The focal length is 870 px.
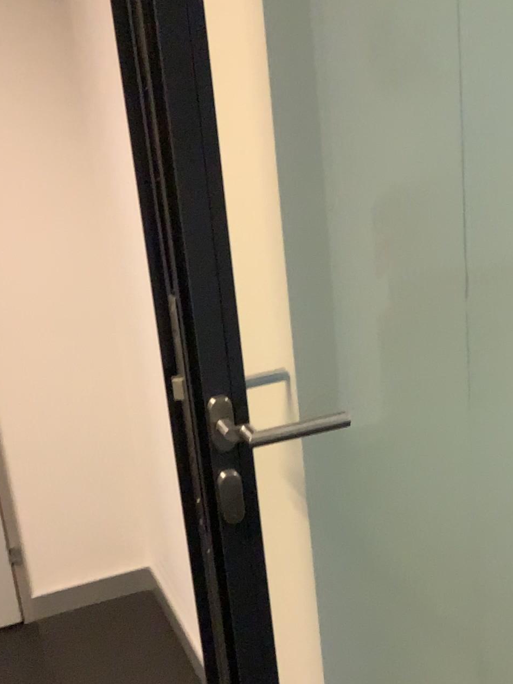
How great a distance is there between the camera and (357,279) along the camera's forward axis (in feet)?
4.07

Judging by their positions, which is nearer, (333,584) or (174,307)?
(174,307)

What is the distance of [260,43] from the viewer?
1.12 meters

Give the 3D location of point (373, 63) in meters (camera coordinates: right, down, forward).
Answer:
(0.16, -0.37, 1.18)

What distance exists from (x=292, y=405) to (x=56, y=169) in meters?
1.37

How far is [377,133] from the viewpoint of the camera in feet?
3.96

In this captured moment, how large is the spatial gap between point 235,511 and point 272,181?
44 centimetres

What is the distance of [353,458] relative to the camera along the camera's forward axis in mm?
1297

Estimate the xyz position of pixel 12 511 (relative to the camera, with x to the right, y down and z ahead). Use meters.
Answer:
(-0.74, 0.51, 2.57)

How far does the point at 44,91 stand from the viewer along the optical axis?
236 centimetres

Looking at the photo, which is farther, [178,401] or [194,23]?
[178,401]

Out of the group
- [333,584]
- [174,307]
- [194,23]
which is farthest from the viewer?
[333,584]

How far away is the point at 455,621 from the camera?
1.44 metres

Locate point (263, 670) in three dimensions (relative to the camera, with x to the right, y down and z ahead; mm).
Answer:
(11, 450, 1179)

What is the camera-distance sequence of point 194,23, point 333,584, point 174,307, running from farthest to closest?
point 333,584
point 174,307
point 194,23

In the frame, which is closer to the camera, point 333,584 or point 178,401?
point 178,401

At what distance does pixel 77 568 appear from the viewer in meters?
2.72

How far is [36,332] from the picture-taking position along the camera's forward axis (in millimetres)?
2503

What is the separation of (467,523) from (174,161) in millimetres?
772

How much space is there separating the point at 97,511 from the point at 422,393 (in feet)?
5.37

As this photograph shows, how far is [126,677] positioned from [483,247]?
5.37ft

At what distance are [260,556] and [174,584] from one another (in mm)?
1600

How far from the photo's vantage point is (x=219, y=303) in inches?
41.3
